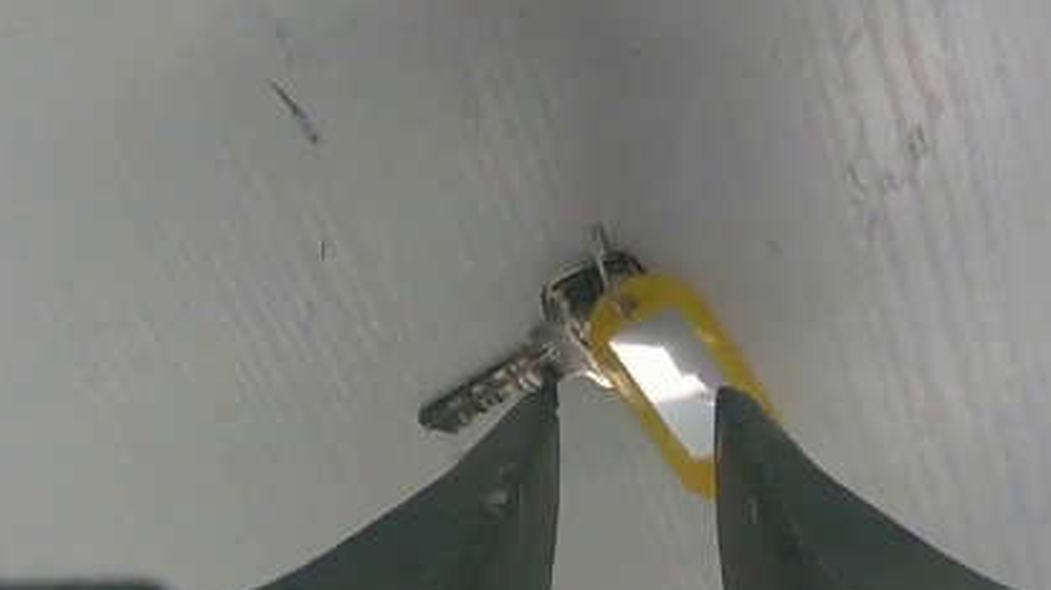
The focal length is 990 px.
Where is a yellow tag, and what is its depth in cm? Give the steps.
Location: (667, 355)
Edge pixels: (636, 409), (730, 341)
Size in the image = sqrt((730 - 636)^2 + (409 - 341)^2) = 116 px
True size: about 2.2 cm
Distance = focal length * true size / size in the image = 990 * 2.2 / 116 = 18.8 cm
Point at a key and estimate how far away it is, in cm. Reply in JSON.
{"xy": [553, 355], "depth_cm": 18.4}
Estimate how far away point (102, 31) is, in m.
0.173
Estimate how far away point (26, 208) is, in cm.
18.4
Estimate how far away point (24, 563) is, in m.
0.208
